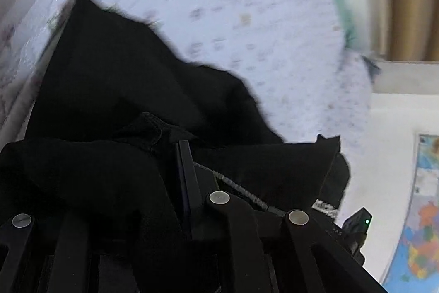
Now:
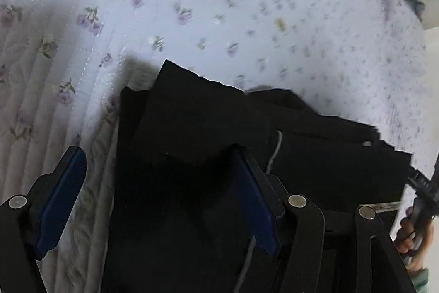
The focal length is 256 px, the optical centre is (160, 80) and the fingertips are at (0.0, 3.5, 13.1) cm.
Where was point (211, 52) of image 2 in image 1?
[174, 7]
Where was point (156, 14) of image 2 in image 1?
out of view
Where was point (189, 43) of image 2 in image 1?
out of view
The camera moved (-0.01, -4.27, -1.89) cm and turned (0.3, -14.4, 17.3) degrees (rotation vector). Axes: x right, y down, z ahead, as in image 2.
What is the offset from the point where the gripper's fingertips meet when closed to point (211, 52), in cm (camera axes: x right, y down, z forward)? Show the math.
In image 1: (174, 7)
Lens distortion: small
Without the rotation = (174, 7) rotated by (-0.3, 14.4, -17.3) degrees = (216, -5)
Parallax in y = -5 - 52 = -57 px
Pixels from centre = -5 - 80 = -85 px
Depth = (focal length * move down - pixels from centre * move ahead) / parallax = (256 * (-4.27) - (-85) * (-1.89)) / (-57) = (-1093.12 - 160.65) / (-57) = -1253.77 / (-57) = 22.0 cm
Right of the camera = (x - centre x) * depth / focal length = (211 - 160) * 22.0 / 256 = 4.4 cm
Down from the camera = (y - centre y) * depth / focal length = (52 - 80) * 22.0 / 256 = -2.4 cm
From the fingertips = (right, down, depth) - fingertips = (4.4, -2.4, 22.0) - (0.0, 3.5, 13.1) = (4.4, -5.9, 8.9) cm
Between the fingers? no
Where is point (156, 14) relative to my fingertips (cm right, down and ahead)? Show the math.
In image 1: out of view, so can't triangulate
Depth: about 19.6 cm
Right of the camera = (x - centre x) * depth / focal length = (156 - 160) * 19.6 / 256 = -0.3 cm
Down from the camera = (y - centre y) * depth / focal length = (14 - 80) * 19.6 / 256 = -5.1 cm
From the fingertips = (right, down, depth) - fingertips = (-0.3, -5.1, 19.6) - (0.0, 3.5, 13.1) = (-0.3, -8.6, 6.5) cm
Between the fingers? no
